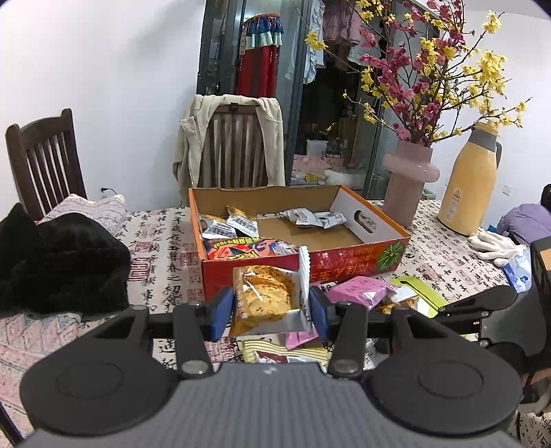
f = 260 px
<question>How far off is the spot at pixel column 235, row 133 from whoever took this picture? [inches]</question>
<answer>about 46.5 inches</answer>
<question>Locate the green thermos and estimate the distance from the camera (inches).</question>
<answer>green thermos not found</answer>
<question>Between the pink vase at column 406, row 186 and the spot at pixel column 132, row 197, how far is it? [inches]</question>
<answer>about 65.8 inches</answer>
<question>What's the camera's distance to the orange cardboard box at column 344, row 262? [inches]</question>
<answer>about 13.2 inches</answer>
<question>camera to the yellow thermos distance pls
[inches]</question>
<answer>about 19.9 inches</answer>
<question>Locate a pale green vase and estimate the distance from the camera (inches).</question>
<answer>not in frame</answer>
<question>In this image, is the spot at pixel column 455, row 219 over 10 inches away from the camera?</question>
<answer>yes</answer>
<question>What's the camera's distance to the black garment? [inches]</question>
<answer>about 9.8 inches</answer>
